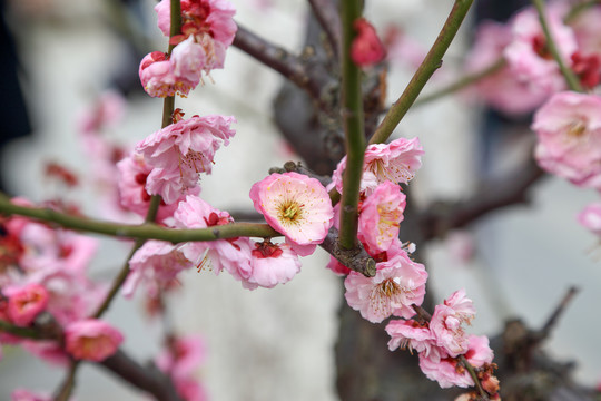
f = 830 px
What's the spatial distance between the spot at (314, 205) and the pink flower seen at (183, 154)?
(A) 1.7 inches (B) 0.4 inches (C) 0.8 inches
A

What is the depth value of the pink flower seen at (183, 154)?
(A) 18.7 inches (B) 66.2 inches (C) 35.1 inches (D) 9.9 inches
D

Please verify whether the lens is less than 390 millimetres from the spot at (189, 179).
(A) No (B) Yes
B

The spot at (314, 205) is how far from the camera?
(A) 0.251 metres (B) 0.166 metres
A

